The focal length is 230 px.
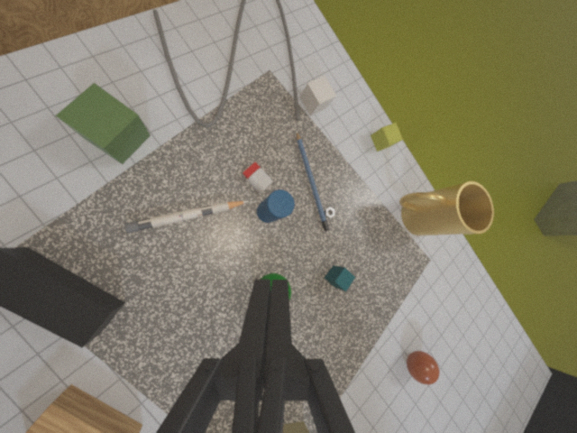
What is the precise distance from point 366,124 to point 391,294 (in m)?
0.264

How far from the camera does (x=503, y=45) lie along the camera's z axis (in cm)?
175.9

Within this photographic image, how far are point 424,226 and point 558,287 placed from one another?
222.0 cm

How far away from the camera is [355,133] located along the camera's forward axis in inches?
13.78

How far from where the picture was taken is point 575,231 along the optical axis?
147.9cm

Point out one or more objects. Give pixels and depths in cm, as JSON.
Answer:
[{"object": "cylinder", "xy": [276, 207], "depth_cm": 22.9}, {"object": "block", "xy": [339, 278], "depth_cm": 27.9}, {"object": "nut", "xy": [331, 210], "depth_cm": 31.7}, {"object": "pen", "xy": [180, 216], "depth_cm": 25.1}, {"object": "plug", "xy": [257, 177], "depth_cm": 27.9}, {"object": "pencil", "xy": [312, 183], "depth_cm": 30.9}]

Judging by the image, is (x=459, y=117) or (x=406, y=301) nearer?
(x=406, y=301)

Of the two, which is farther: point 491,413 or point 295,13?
point 491,413

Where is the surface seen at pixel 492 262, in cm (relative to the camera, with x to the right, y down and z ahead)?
(129.9, 29.5, 144.5)

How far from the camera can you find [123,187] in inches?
9.72

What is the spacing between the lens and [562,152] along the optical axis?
6.034 feet

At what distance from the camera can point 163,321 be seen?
24.4 centimetres

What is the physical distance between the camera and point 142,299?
240 mm

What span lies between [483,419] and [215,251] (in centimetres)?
49.7

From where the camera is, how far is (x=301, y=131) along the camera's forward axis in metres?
0.321

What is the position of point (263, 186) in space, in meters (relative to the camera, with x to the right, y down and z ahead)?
(-0.031, -0.037, 0.280)

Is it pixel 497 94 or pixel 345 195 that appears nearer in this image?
pixel 345 195

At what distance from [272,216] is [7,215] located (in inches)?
9.87
